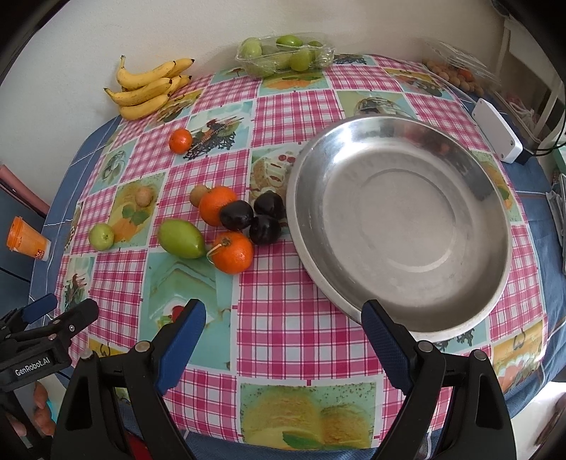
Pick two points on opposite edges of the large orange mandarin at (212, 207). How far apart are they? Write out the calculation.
Actual size ≈ 3.9 cm
Endpoints: (204, 221), (227, 186)
Apparent size = √((227 - 204)² + (221 - 186)²) = 42 px
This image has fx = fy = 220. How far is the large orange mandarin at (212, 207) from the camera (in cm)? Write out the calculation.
Depth = focal length × actual size / apparent size = 220 × 3.9 / 42 = 20.4 cm
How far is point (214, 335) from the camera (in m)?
0.177
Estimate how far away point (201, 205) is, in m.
0.196
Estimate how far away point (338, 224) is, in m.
0.197
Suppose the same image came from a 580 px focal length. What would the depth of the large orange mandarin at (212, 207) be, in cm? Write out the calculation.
Depth = focal length × actual size / apparent size = 580 × 3.9 / 42 = 53.9 cm
